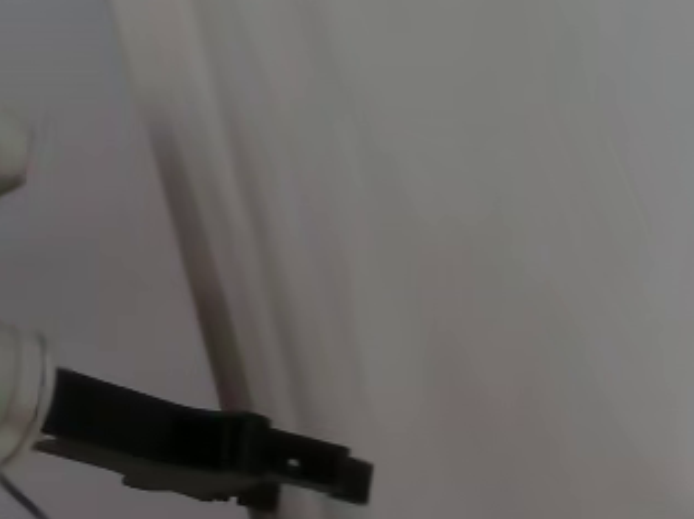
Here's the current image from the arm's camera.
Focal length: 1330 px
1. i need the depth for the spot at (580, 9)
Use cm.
Roughly 71.8cm.
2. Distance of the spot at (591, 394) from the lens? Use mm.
Roughly 803mm from the viewpoint.
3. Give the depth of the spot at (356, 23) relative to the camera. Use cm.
I'd say 97.6cm.
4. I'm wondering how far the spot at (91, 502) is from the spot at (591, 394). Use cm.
Estimated: 86.6cm.
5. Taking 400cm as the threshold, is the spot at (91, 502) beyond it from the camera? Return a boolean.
false
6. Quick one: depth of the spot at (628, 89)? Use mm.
Roughly 693mm from the viewpoint.
